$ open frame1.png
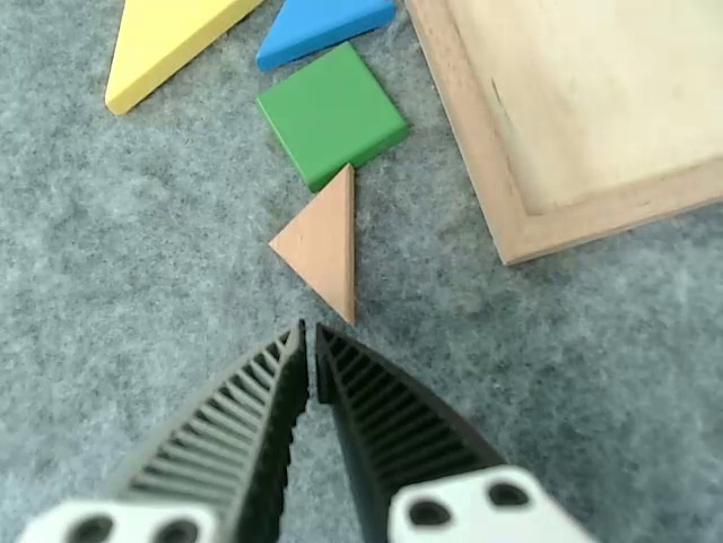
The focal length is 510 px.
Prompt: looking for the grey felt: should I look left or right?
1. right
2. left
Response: 1.

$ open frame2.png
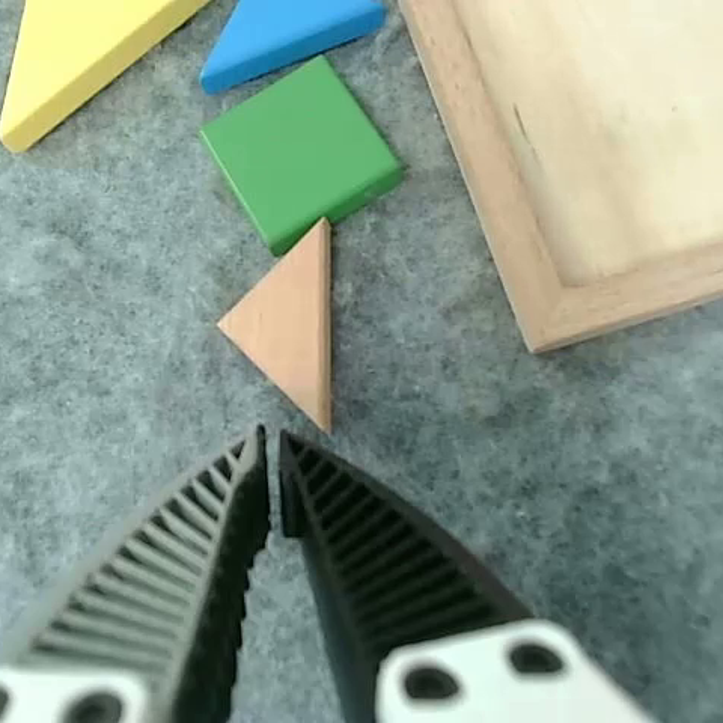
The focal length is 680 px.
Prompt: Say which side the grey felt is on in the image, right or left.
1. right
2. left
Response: 2.

